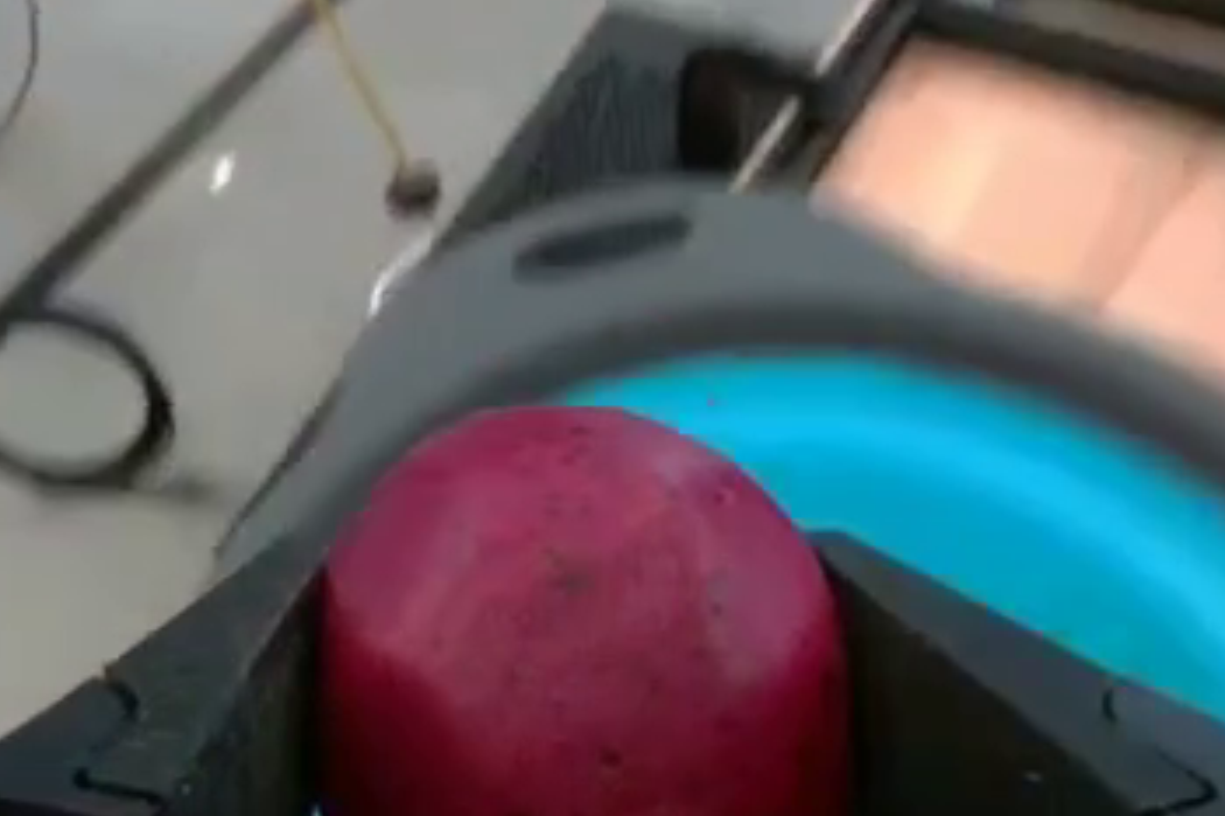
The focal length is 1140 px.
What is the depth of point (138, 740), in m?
0.07
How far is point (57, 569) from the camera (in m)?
1.48
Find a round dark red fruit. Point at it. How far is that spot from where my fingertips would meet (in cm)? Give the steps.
Where the fingertips would meet: pixel (569, 574), depth ≈ 11.0 cm
Round dark red fruit: pixel (579, 681), depth ≈ 8.4 cm
Ahead = object depth − fingertip depth = 8.4 − 11.0 = -2.6 cm
Right of the fingertips ≈ -0.2 cm
Down from the fingertips ≈ 0.3 cm
Distance = √(ahead² + right² + down²) = √((-2.6)² + (-0.2)² + 0.3²) = 2.6 cm
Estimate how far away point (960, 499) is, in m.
0.20
